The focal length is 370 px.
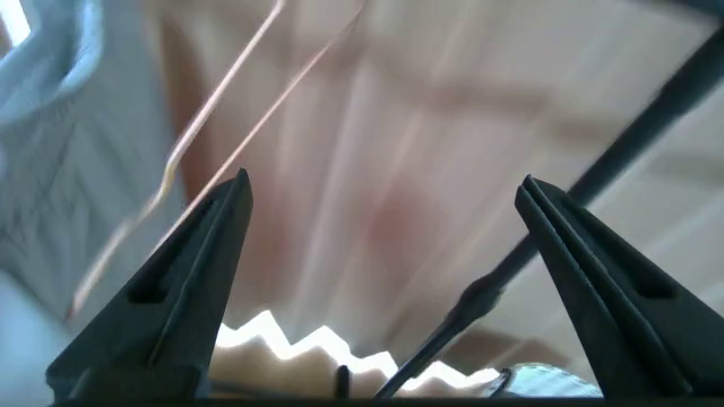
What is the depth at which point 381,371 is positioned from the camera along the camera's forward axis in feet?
3.52

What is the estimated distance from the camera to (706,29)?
400 millimetres

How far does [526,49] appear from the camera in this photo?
0.41 m

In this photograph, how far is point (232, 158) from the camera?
1.744 feet

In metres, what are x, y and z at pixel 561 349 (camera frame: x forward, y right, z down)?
(0.912, 0.507, 0.370)

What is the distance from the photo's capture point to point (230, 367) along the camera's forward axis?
979 millimetres

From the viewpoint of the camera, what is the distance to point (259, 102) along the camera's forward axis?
0.46 metres

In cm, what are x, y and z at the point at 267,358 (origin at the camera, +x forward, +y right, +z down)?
(101.4, -25.7, 43.4)

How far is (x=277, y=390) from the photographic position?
985 mm

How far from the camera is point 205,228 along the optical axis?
0.357 feet

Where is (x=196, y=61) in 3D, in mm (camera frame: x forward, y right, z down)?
(413, -186, -161)

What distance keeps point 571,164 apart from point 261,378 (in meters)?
0.90

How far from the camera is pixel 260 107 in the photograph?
466 mm
